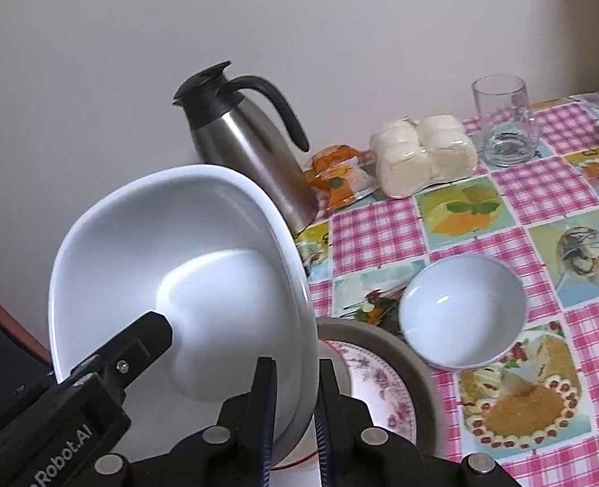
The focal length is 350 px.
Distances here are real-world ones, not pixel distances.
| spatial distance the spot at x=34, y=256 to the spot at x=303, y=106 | 96.7 cm. |
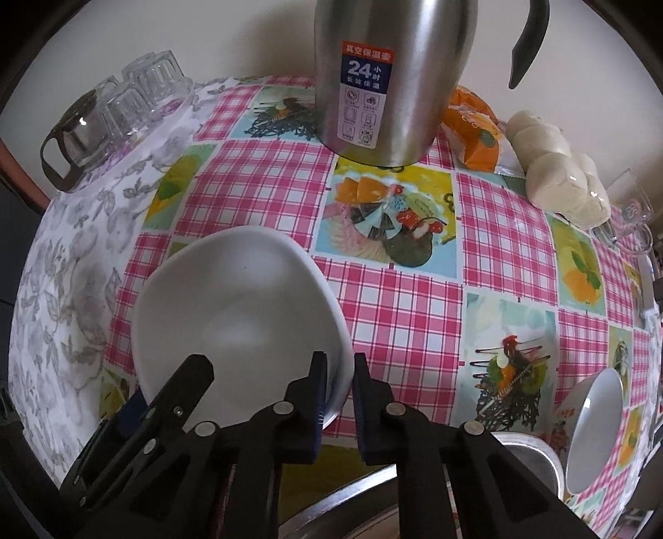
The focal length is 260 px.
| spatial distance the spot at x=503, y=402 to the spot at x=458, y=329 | 7.7 cm. |
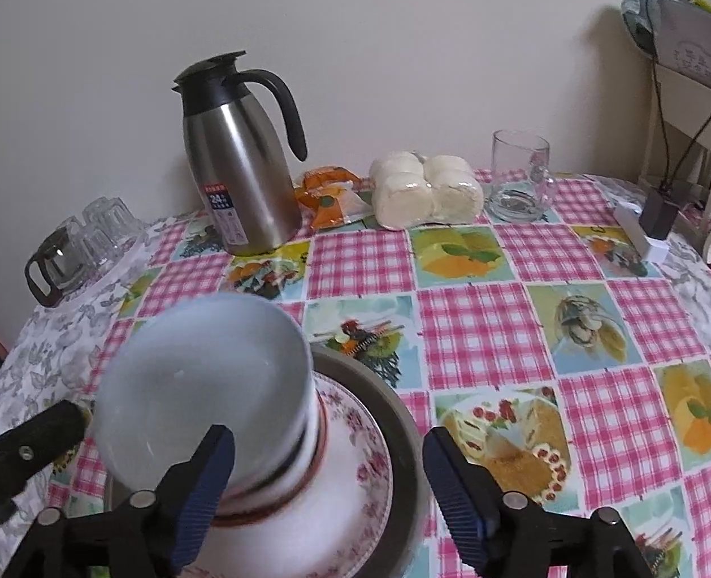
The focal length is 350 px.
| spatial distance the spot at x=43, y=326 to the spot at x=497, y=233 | 78.0 cm. |
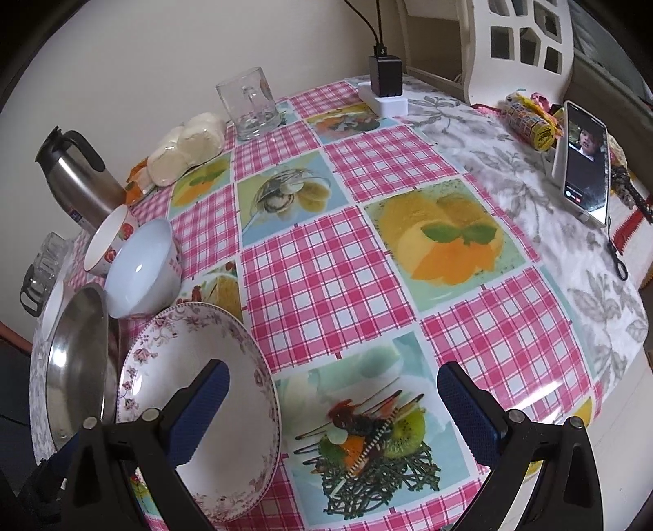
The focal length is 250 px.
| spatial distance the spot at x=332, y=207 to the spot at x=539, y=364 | 22.9 cm. |
